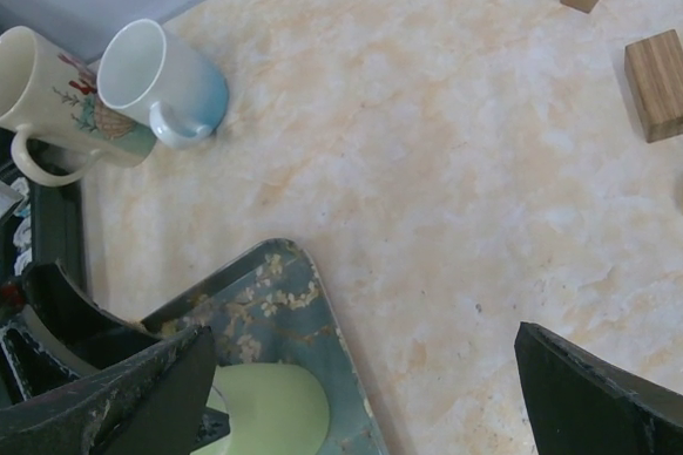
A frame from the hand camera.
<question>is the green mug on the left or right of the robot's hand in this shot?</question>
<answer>Left</answer>
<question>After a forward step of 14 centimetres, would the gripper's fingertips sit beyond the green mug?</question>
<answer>Yes</answer>
